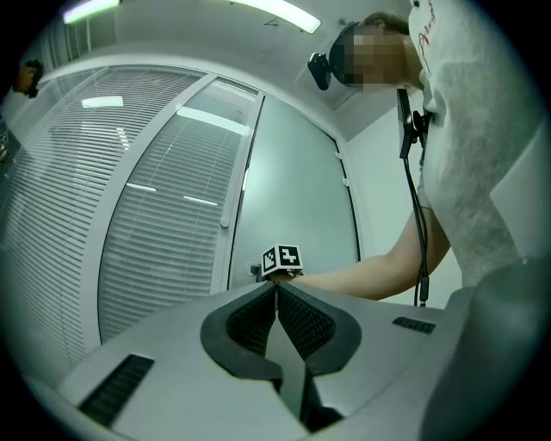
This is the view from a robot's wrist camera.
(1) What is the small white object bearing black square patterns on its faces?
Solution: A cube with fiducial markers
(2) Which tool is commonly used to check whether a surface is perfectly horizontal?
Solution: A spirit level
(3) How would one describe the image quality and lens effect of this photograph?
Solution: The image is somewhat soft, with strong fisheye distortion and dark corners.
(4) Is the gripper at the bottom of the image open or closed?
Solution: Closed or nearly closed
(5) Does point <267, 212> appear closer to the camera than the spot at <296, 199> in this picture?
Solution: yes
